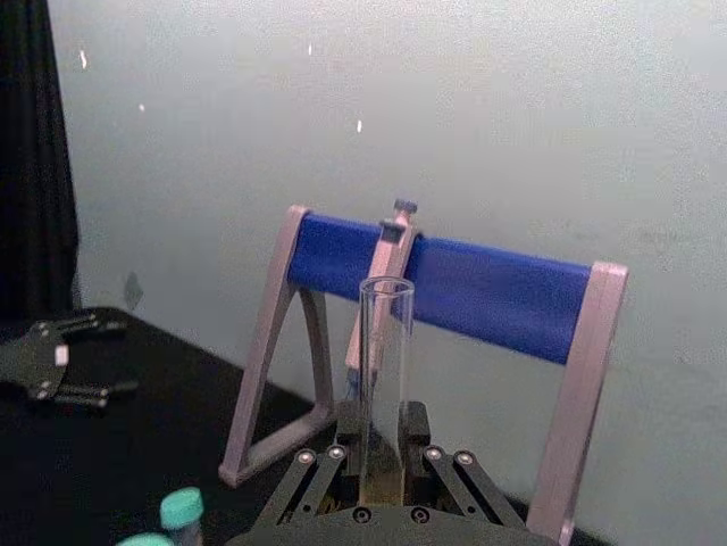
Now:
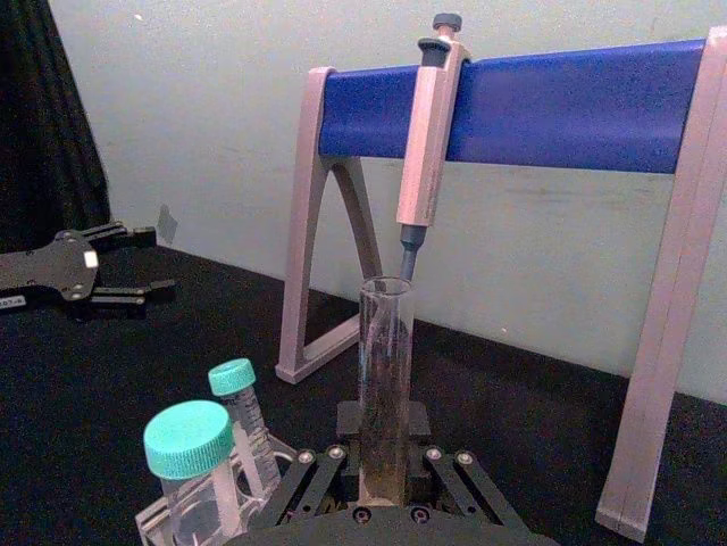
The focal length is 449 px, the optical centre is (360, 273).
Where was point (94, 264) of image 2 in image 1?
[64, 361]
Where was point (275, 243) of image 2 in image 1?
[236, 332]
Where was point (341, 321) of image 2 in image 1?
[288, 420]
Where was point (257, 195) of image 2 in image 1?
[226, 285]
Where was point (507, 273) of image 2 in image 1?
[443, 397]
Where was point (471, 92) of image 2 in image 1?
[419, 262]
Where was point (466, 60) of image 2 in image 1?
[418, 235]
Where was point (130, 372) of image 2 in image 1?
[74, 458]
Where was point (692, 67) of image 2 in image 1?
[581, 286]
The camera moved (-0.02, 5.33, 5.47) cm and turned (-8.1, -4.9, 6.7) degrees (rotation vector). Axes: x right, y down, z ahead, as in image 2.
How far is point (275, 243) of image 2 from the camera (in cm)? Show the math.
Match in image 1: (236, 332)
Lens distortion: small
Corrected for the turn = (236, 332) rotated by (8.1, 4.9, -6.7) degrees = (281, 279)
Parallax in y = 279 − 243 = 36 px
Pixels from centre = 279 − 273 = 6 px
Depth = (focal length × move down − pixels from centre × move ahead) / parallax = (449 × 5.33 − 6 × 5.47) / 36 = (2393.17 − 32.82) / 36 = 2360.35 / 36 = 65.6 cm
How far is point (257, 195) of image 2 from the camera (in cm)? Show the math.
Match in image 1: (226, 285)
Lens distortion: small
Corrected for the turn = (226, 285) rotated by (8.1, 4.9, -6.7) degrees = (265, 235)
Parallax in y = 235 − 195 = 40 px
Pixels from centre = 235 − 273 = -38 px
Depth = (focal length × move down − pixels from centre × move ahead) / parallax = (449 × 5.33 − (-38) × 5.47) / 40 = (2393.17 − (-207.86)) / 40 = 2601.03 / 40 = 65.0 cm
